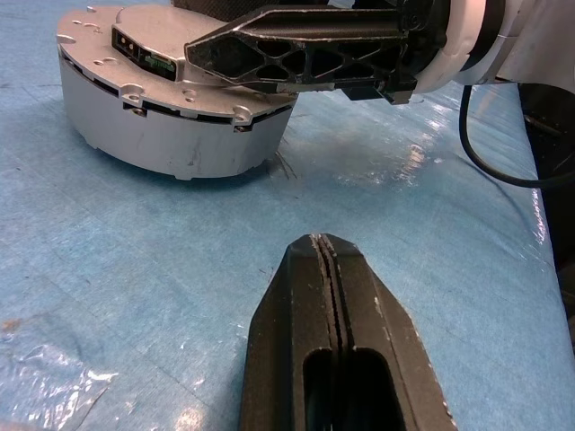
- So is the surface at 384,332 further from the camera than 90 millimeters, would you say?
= no
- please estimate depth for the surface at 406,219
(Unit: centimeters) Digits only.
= 17.0
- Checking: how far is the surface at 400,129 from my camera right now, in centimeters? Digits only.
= 26.5
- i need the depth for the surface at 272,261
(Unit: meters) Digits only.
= 0.122
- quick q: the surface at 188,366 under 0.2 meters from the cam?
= yes
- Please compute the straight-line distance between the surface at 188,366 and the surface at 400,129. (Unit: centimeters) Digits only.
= 23.3
